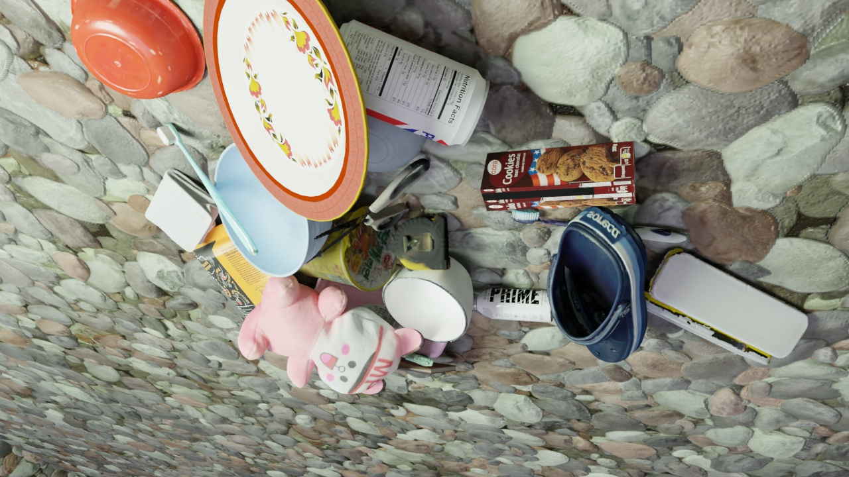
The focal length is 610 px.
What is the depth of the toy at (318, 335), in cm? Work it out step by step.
Edge pixels: (262, 291), (398, 365)
Real size ≈ 19.6 cm
Size in the image = √((398 - 262)² + (365 - 291)²) = 155 px
Distance from the camera = focal length · real size / size in the image = 610 · 19.6 / 155 = 77.1 cm
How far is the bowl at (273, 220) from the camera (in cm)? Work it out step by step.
Edge pixels: (216, 165), (321, 248)
Real size ≈ 14.8 cm
Size in the image = √((321 - 216)² + (248 - 165)²) = 134 px
Distance from the camera = focal length · real size / size in the image = 610 · 14.8 / 134 = 67.4 cm
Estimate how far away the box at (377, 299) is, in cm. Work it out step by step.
Edge pixels: (321, 279), (441, 353)
Real size ≈ 20.5 cm
Size in the image = √((441 - 321)² + (353 - 279)²) = 141 px
Distance from the camera = focal length · real size / size in the image = 610 · 20.5 / 141 = 88.7 cm
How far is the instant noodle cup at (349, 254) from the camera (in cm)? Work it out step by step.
Edge pixels: (367, 207), (315, 277)
Real size ≈ 10.6 cm
Size in the image = √((367 - 315)² + (277 - 207)²) = 87 px
Distance from the camera = focal length · real size / size in the image = 610 · 10.6 / 87 = 74.3 cm
